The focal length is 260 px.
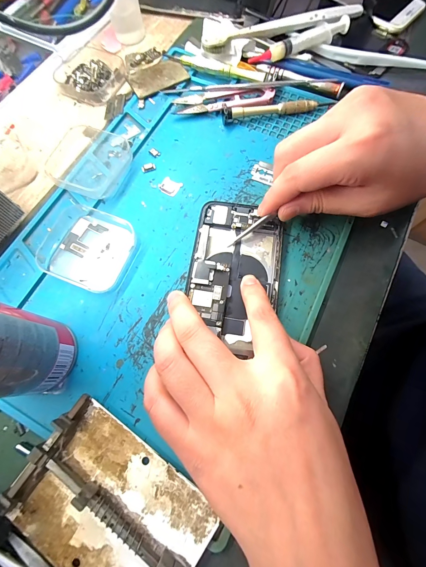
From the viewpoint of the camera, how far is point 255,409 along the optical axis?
0.413 feet

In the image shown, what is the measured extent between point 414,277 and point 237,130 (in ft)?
1.461

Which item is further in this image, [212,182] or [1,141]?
[1,141]

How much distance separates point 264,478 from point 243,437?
1.8 cm

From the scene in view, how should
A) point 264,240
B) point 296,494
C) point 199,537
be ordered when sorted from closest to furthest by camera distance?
point 296,494
point 199,537
point 264,240

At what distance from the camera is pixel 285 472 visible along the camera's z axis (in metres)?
0.116

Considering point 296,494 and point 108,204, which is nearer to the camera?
point 296,494

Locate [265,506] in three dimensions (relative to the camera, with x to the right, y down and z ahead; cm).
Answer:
(2.3, 9.8, 11.5)

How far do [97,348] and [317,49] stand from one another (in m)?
0.371

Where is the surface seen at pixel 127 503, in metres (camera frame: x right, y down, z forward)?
(-0.052, 0.134, 0.159)

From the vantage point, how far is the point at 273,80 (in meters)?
0.259

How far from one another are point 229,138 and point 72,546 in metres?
0.329

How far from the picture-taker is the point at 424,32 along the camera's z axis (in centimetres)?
29.8

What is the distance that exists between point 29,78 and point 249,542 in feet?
1.447

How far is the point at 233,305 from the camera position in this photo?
0.200 metres

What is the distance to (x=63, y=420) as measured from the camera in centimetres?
16.2

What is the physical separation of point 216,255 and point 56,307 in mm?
133

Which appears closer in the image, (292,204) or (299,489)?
(299,489)

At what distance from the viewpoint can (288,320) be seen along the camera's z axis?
19.7cm

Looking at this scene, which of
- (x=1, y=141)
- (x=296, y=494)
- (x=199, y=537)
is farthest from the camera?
(x=1, y=141)

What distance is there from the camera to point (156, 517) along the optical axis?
0.514 ft

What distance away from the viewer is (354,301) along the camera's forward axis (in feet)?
0.659

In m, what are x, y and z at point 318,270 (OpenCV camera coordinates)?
(0.085, -0.010, 0.209)
